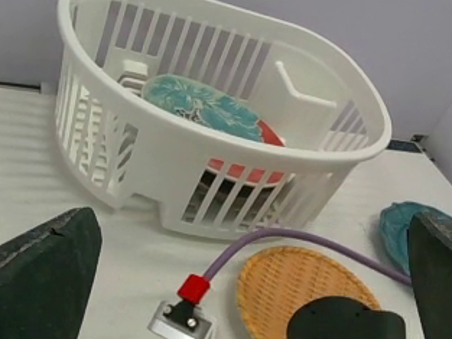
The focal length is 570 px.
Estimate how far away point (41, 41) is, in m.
0.731
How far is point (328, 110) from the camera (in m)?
0.806
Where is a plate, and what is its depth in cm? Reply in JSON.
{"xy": [394, 218], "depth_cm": 80.8}
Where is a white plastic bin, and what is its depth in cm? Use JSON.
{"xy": [132, 31], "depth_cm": 75.5}
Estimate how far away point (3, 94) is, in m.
0.695
